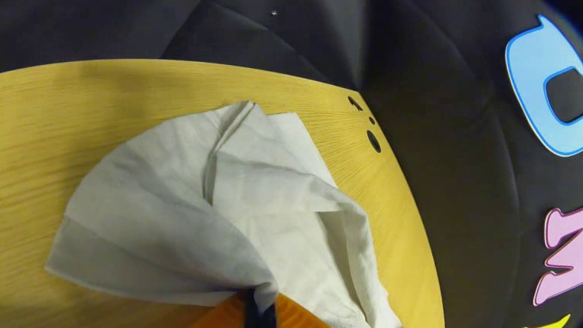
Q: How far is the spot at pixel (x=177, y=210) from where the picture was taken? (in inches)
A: Looks like 4.3 inches.
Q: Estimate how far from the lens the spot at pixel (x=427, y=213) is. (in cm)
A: The spot at pixel (x=427, y=213) sits about 58.9 centimeters away.
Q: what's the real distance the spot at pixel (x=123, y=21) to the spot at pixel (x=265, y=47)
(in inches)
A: approx 13.8 inches
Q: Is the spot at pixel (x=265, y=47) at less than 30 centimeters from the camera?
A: No.
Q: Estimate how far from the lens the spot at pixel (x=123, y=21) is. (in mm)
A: It's about 342 millimeters away.
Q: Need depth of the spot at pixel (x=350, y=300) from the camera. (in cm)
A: 17.9 centimeters or so.
